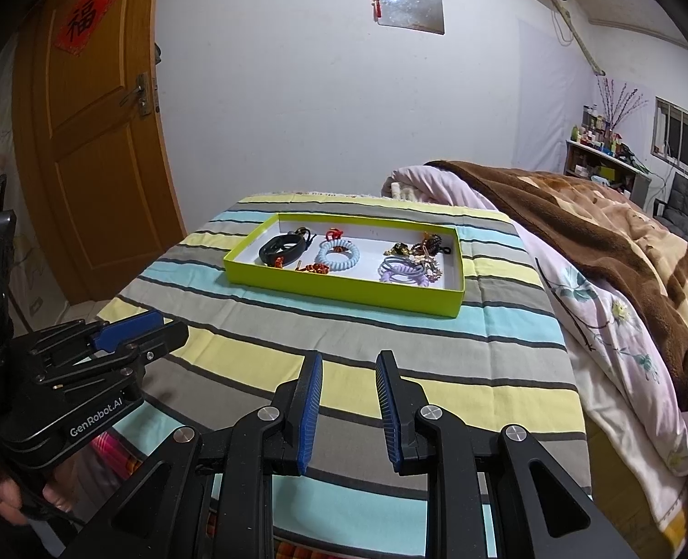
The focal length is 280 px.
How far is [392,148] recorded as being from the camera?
138.9cm

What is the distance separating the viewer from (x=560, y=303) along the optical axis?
0.375m

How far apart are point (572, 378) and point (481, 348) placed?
0.103m

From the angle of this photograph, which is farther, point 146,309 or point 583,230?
point 583,230

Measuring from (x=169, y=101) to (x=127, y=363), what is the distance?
1.479 meters

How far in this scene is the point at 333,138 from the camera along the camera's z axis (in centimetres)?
130.2

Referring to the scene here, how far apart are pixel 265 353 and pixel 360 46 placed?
1.461 meters

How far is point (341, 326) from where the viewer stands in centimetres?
27.3

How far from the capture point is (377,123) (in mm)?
1295

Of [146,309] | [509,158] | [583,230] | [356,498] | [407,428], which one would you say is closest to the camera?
[407,428]

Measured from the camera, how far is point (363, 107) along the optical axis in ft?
4.046

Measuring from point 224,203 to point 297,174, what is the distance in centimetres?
41.5

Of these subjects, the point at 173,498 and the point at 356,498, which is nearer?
the point at 173,498

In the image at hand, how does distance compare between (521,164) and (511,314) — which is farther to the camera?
(521,164)

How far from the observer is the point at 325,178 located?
4.634ft

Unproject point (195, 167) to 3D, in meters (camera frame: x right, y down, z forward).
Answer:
(-0.759, -0.581, 1.217)

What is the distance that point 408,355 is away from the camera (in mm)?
239

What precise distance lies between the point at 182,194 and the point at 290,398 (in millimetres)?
1541

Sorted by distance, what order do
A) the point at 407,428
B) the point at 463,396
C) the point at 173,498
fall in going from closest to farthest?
the point at 173,498
the point at 407,428
the point at 463,396

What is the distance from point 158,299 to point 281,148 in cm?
117.7

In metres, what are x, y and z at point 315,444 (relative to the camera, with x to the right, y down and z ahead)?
(-0.020, 0.115, 0.172)

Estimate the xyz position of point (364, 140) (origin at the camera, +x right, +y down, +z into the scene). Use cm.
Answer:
(10.5, -72.5, 133.5)

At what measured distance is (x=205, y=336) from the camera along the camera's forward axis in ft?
0.866
